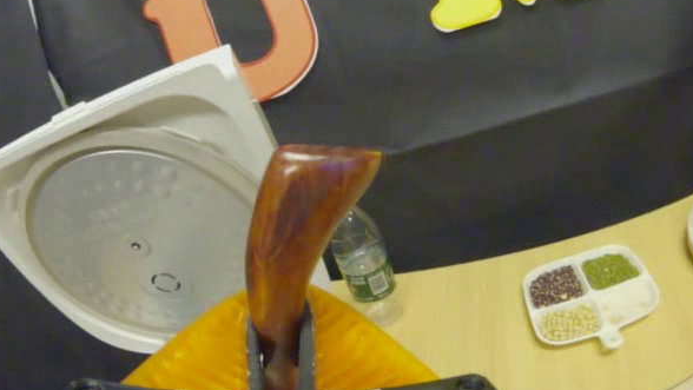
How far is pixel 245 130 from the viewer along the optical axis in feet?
0.550

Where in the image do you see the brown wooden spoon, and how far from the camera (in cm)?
(295, 226), 10.1 cm

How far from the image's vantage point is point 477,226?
2.011 ft

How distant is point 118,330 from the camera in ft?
0.750

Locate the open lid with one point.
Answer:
[130, 226]

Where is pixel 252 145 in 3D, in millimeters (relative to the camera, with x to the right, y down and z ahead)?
(-43, -26, 172)

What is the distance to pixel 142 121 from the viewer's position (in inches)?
6.29

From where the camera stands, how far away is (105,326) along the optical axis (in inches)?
8.80

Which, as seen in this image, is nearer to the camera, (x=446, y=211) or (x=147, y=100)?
(x=147, y=100)

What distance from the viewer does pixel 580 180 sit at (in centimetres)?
54.9

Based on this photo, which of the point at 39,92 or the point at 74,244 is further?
the point at 39,92

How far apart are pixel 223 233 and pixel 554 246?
1.657ft

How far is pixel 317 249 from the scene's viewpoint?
0.107 m

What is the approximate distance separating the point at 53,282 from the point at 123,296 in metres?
0.051

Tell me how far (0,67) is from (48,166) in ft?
2.107

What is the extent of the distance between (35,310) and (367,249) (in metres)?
0.613

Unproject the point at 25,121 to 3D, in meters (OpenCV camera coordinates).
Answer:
(-0.604, -0.136, 0.525)

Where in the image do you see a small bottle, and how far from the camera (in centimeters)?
(363, 258), 43.4 centimeters

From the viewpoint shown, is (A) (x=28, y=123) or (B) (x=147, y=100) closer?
(B) (x=147, y=100)

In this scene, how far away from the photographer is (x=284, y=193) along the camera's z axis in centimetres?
9.7
